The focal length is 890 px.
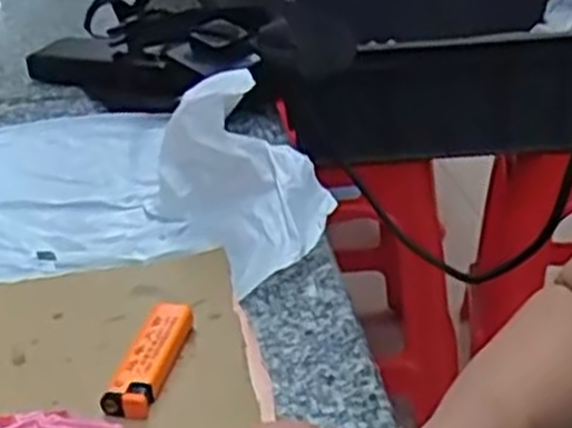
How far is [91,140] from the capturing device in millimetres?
749

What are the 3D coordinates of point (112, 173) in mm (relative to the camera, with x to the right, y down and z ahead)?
(-135, -31, 690)

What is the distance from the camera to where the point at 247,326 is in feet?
1.609

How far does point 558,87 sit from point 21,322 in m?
0.994

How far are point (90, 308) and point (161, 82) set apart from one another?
41.0 centimetres

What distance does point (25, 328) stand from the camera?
1.608 ft

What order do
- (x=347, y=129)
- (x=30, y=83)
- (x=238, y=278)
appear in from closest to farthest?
1. (x=238, y=278)
2. (x=30, y=83)
3. (x=347, y=129)

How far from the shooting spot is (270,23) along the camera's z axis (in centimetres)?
79.7

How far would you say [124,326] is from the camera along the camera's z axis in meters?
0.490

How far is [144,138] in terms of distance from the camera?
0.749 meters

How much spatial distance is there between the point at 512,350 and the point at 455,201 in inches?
55.43

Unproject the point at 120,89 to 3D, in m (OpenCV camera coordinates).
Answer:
(-0.159, -0.120, 0.857)

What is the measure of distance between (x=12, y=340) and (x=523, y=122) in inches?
39.05

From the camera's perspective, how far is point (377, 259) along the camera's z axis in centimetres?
185.0

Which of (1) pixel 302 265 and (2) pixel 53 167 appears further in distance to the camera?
(2) pixel 53 167

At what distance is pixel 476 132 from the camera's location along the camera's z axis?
1.307 m

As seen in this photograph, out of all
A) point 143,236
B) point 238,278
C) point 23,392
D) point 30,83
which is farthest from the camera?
point 30,83

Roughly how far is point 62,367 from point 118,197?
0.663ft

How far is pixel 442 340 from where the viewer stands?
1534 millimetres

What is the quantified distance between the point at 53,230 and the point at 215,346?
180 mm

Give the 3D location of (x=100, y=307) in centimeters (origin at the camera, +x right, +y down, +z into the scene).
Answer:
(-10.7, 5.4, 50.6)

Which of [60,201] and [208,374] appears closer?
[208,374]

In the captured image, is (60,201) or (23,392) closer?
(23,392)
